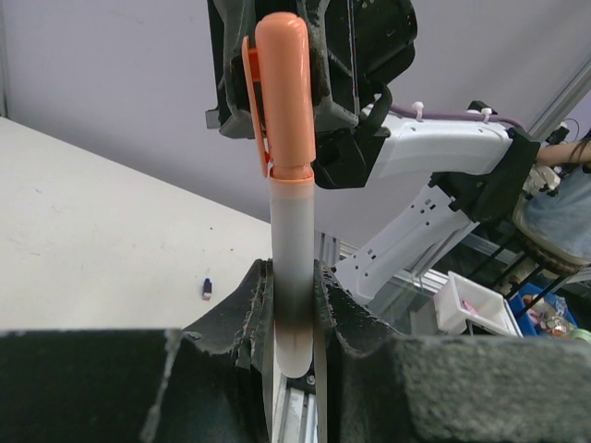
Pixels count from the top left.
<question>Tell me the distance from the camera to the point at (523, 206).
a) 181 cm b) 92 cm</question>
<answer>a) 181 cm</answer>
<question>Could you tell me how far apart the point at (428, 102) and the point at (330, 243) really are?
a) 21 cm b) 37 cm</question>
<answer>b) 37 cm</answer>
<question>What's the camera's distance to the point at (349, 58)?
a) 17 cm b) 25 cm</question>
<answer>a) 17 cm</answer>
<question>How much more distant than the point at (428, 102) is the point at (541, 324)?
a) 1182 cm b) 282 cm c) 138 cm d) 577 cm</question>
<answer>c) 138 cm</answer>
